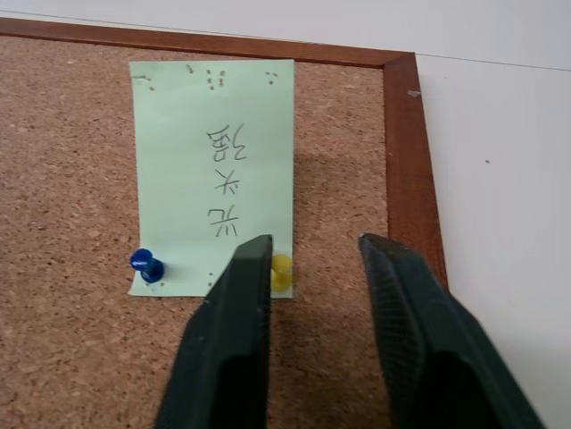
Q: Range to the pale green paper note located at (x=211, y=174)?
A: 0.115 metres.
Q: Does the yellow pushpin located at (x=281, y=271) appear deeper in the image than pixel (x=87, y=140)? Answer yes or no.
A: No.
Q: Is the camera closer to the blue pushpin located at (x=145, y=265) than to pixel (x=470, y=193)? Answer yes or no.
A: Yes.
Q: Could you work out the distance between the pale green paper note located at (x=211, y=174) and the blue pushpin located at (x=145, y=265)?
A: 0.035 metres.
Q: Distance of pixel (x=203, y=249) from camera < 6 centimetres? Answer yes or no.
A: No.
